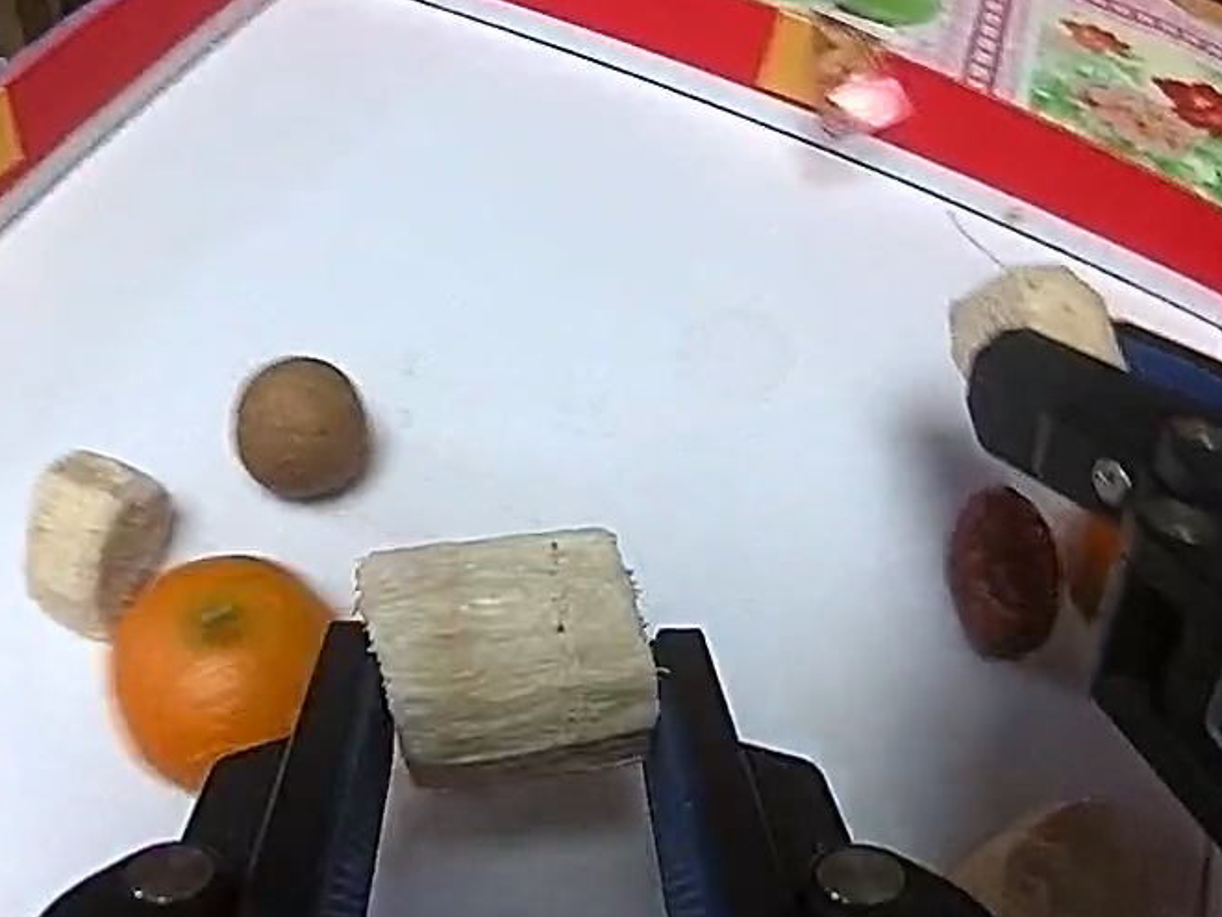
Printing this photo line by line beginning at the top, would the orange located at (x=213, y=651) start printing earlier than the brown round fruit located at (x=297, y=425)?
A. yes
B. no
B. no
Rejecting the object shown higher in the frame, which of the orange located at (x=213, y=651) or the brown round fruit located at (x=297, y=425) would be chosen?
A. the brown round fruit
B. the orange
B. the orange
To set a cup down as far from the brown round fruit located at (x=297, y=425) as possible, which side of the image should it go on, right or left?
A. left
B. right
B. right
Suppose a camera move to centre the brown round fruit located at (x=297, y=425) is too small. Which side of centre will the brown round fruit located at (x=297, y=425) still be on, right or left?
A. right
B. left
B. left
